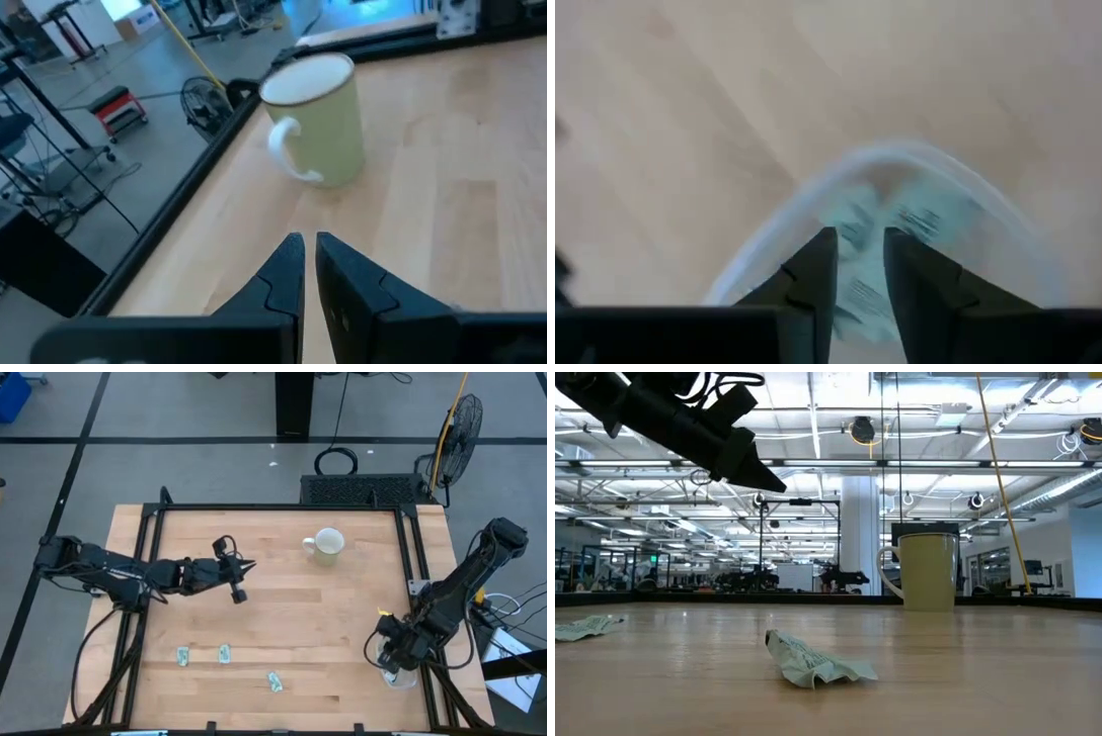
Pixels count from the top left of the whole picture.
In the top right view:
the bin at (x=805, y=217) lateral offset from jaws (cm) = left 2.2
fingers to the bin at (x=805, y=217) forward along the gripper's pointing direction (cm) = 5.5
